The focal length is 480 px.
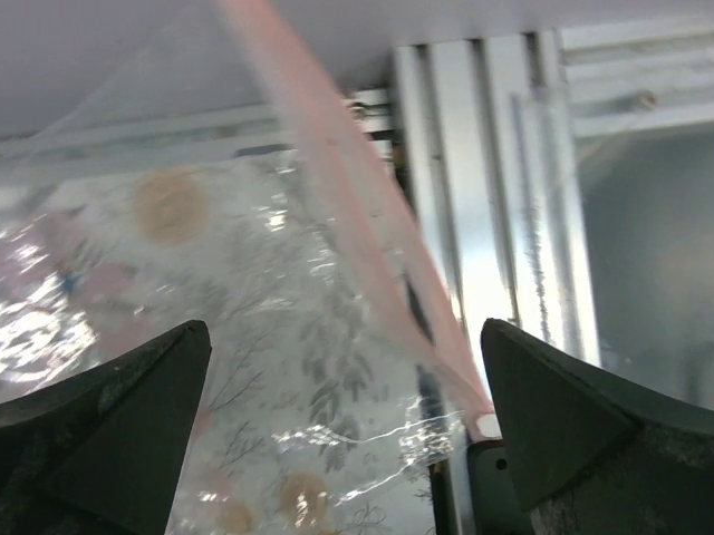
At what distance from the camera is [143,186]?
257mm

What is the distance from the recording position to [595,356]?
10.29 inches

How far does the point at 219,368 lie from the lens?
0.26 metres

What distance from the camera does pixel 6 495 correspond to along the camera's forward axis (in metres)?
0.06

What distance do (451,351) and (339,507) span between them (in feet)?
0.35

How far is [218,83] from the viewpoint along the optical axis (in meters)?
0.25

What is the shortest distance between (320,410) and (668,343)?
0.19 metres

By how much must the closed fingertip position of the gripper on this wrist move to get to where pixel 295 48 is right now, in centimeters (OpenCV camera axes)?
(-2.1, -10.6, 4.1)

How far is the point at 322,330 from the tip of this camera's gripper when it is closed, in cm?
11.3

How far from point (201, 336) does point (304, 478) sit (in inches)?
5.97

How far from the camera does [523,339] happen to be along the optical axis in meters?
0.12

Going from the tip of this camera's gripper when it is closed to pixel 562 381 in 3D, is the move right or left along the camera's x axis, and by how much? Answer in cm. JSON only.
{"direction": "right", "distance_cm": 4.5}

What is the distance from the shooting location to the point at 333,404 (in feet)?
0.86

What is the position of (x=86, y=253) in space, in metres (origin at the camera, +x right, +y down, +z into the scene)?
(-0.146, -0.007, 0.256)

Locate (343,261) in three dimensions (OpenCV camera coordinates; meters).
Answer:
(-0.008, -0.003, 0.261)

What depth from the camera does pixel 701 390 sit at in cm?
26.5

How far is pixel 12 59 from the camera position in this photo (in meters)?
0.21

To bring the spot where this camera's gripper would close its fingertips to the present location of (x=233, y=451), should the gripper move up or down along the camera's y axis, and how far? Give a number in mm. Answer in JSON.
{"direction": "down", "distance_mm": 81}

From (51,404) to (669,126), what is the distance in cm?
30.6

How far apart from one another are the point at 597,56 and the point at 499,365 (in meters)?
0.21

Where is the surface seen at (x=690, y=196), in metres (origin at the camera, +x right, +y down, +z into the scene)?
(0.182, -0.039, 0.265)

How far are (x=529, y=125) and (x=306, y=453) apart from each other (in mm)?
215
